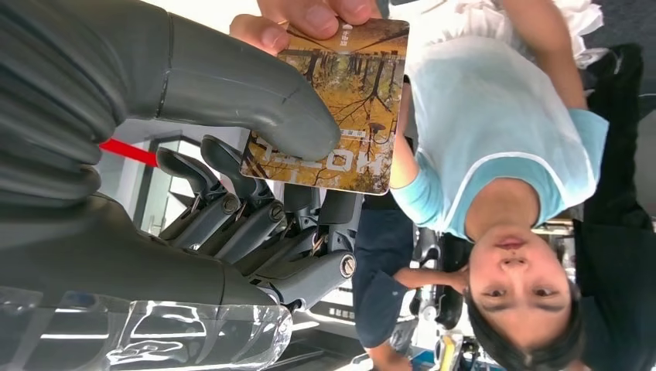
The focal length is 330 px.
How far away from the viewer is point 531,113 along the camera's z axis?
0.652 meters

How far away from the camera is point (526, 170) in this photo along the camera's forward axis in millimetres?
623

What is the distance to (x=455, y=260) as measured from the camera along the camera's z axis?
1724mm

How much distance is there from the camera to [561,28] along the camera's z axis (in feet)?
2.275
